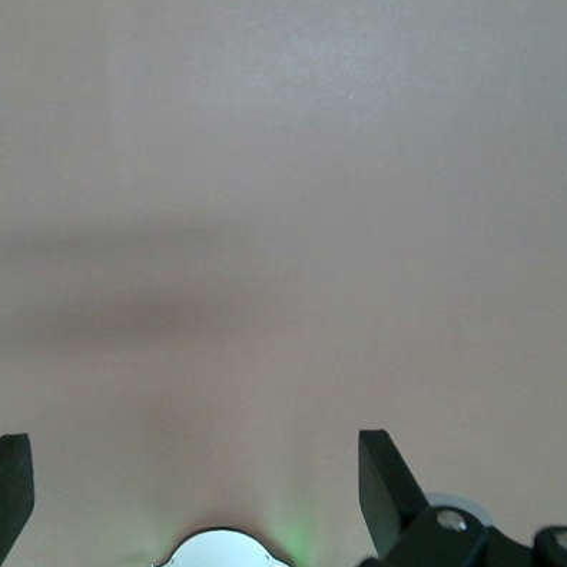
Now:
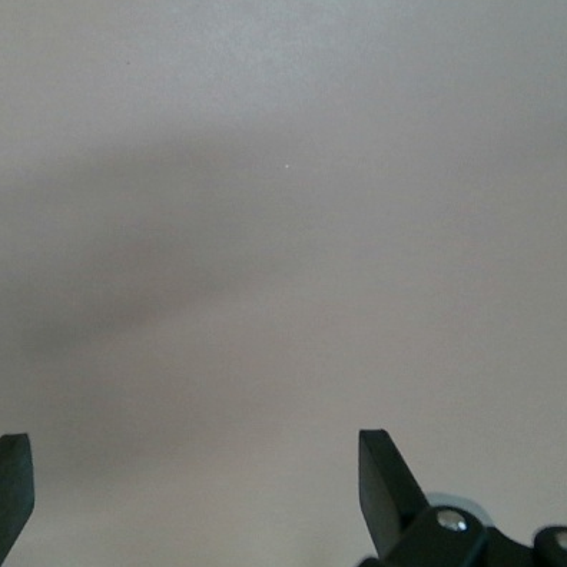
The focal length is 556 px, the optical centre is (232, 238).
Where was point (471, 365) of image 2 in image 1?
[462, 290]
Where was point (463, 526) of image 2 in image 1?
on the gripper
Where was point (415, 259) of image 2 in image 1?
[436, 192]
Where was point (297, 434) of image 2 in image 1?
[314, 315]
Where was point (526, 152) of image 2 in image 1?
[536, 127]
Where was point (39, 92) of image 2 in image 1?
out of view
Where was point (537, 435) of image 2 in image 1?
[504, 364]
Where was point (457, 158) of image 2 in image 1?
[483, 119]
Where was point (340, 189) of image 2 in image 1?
[390, 123]
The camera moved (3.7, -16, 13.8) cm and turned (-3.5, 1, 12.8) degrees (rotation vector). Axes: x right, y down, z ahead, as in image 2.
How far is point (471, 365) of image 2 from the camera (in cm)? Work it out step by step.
In image 1: (462, 290)
Lens distortion: small
Corrected for the turn = (462, 290) rotated by (3.5, -1, -12.8) degrees = (453, 205)
Parallax in y = 205 − 365 = -160 px
Pixels from centre = 205 − 238 = -33 px
Depth = (focal length × move down − pixels from centre × move ahead) ÷ parallax = (556 × (-16) − (-33) × 13.8) ÷ (-160) = (-8896 − (-455.4)) ÷ (-160) = -8440.6 ÷ (-160) = 52.8 cm
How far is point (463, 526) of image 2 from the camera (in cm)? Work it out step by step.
In image 1: it moves with the camera, so can't triangulate
Depth ≈ 10.1 cm
